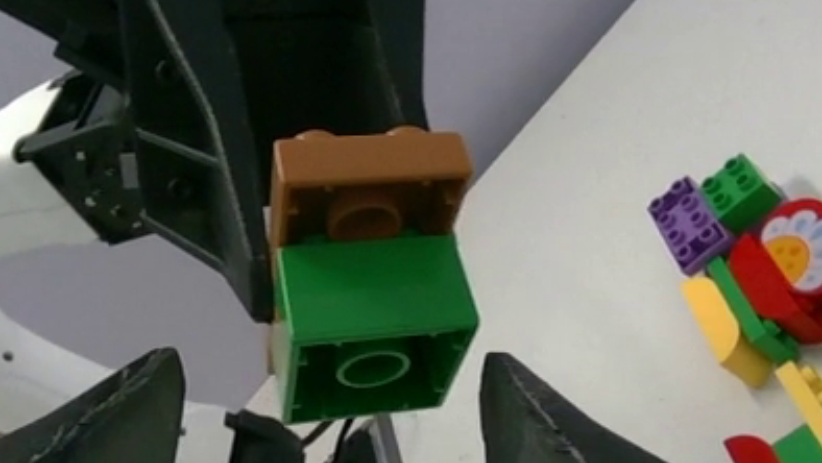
If the wrist camera were rolled a half turn about its viewing axis before the shot, which side of the purple brick located at column 687, row 222 would the green lego located at column 376, row 315 appear on, right or left? right
If objects were handed over in order from the top of the image to the bottom, which of the purple brick located at column 687, row 222 or the green lego located at column 376, row 315 would be handed over last? the green lego
To carry something from the purple brick located at column 687, row 222 over to the green lego located at column 376, row 315, which direction in the camera image does the arm travel, right or left? left
